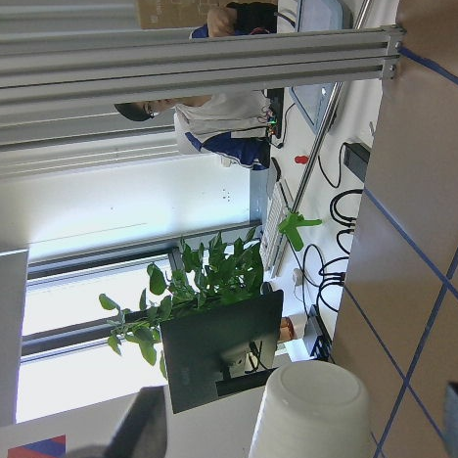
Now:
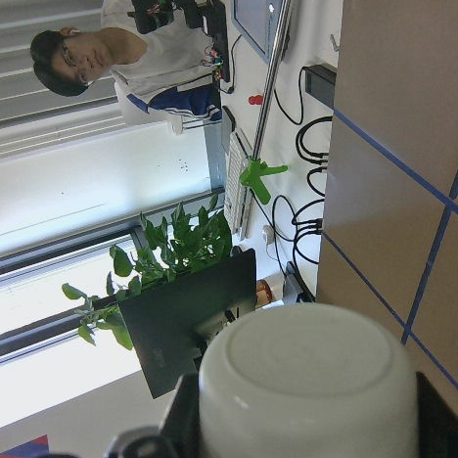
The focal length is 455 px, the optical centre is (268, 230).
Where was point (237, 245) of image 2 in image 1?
[267, 281]
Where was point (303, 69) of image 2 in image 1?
[344, 145]
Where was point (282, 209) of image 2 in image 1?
[312, 258]
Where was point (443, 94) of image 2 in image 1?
[447, 196]
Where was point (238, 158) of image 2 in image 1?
[279, 205]
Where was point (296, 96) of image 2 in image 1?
[336, 163]
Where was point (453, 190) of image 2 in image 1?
[449, 272]
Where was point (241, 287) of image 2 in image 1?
[267, 323]
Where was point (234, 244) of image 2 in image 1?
[265, 279]
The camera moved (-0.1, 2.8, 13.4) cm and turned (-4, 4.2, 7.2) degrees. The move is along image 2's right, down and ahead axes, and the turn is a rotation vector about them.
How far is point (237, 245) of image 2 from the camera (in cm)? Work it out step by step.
In image 1: (267, 281)
Lens distortion: small
Without the rotation = (267, 281) rotated by (4, -4.2, -7.2) degrees = (238, 251)
Disparity in y = 251 - 245 = 6 px, too small to triangulate
Depth ≈ 167.7 cm
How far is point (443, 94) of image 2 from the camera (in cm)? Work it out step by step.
In image 1: (447, 196)
Lens distortion: small
Without the rotation = (447, 196) rotated by (4, -4.2, -7.2) degrees = (404, 145)
Disparity in y = 145 - 94 = 51 px
Pixels from centre = 145 - 230 = -85 px
Depth = (focal length × move down - pixels from centre × move ahead) / disparity = (455 × 2.8 - (-85) × 13.4) / 51 = (1274 - (-1139)) / 51 = 2413 / 51 = 47.3 cm
